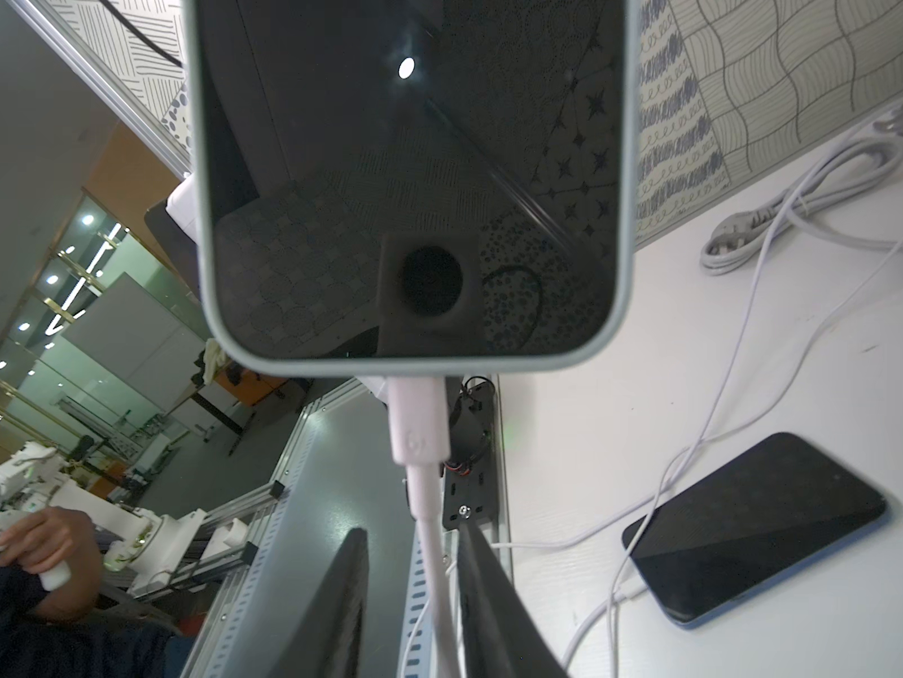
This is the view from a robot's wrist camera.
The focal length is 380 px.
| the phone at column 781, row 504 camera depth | 26.0 centimetres. |
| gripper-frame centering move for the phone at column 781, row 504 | Right by 25.4 centimetres and down by 12.8 centimetres. |
